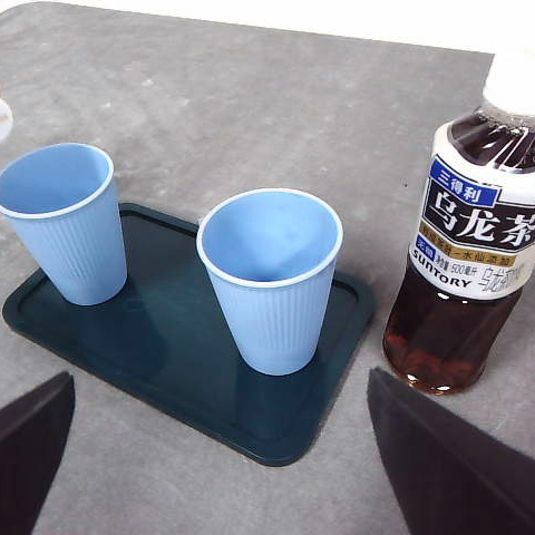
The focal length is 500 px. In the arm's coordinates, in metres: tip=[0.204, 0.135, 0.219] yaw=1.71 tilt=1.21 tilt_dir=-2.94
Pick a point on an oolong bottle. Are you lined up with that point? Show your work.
Oolong bottle: at (474, 245)
Going straight down, the gripper lands: below the image
Error right in the image ≈ 0.107 m
Error up in the image ≈ 0.107 m
Image right, in the arm's axes = (cos(yaw), sin(yaw)) = (cos(1.71), sin(1.71)) = (-0.139, 0.990)
Image up, in the arm's axes = (-sin(yaw), cos(yaw)) = (-0.990, -0.139)
Move = error right * image right + error up * image up = 0.107 * (-0.139, 0.990) + 0.107 * (-0.990, -0.139) = (-0.121, 0.091) m
Goal = tip + move = (0.204, 0.135) + (-0.121, 0.091) = (0.083, 0.226) m
Distance to move = sqrt((-0.121)^2 + 0.091^2) = 0.151 m
Lined up (within 0.02 m)? 0.151 >= 0.02, so no
